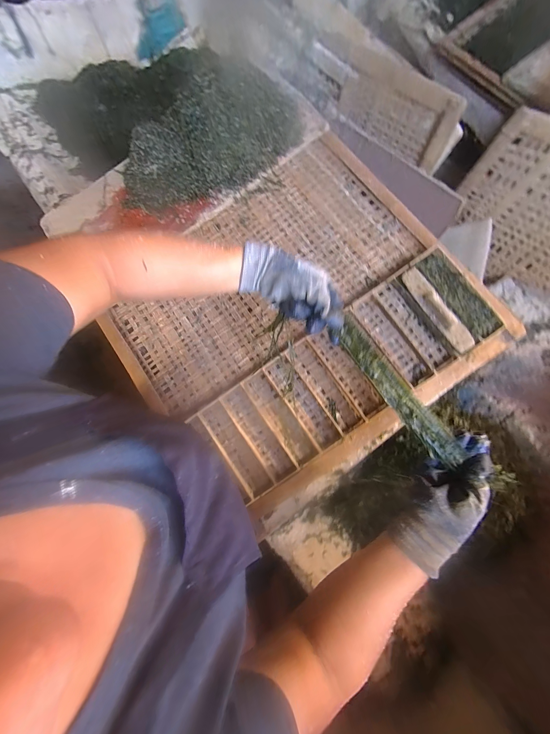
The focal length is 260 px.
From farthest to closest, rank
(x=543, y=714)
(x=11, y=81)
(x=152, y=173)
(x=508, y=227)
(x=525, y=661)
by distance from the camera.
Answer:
(x=11, y=81)
(x=508, y=227)
(x=152, y=173)
(x=525, y=661)
(x=543, y=714)

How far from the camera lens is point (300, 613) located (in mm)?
347

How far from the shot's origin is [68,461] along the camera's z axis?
7.62 inches

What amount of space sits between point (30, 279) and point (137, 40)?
1542 millimetres

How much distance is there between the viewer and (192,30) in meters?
1.148

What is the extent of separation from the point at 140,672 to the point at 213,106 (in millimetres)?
905

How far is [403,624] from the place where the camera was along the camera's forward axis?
58.3cm

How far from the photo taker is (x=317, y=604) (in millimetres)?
341

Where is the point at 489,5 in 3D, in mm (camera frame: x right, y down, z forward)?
(1078, -1812, 1296)

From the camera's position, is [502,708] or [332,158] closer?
[502,708]

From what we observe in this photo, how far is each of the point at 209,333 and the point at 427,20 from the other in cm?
213.2

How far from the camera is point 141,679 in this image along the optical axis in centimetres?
16.1

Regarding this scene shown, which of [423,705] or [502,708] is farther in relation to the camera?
[423,705]

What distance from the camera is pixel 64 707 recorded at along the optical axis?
136 mm

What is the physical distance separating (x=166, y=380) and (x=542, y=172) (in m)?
1.081

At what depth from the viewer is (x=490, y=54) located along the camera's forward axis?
131.8 cm

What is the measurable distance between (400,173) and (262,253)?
0.768 m

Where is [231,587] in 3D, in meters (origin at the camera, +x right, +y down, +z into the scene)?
(-0.042, 0.214, 0.252)

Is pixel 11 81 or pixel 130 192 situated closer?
pixel 130 192

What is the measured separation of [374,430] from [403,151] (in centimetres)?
87.8

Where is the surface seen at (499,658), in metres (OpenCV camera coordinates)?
(0.409, 0.530, 0.471)

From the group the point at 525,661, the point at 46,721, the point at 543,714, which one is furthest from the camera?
the point at 525,661

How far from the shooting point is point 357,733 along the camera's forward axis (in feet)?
1.614
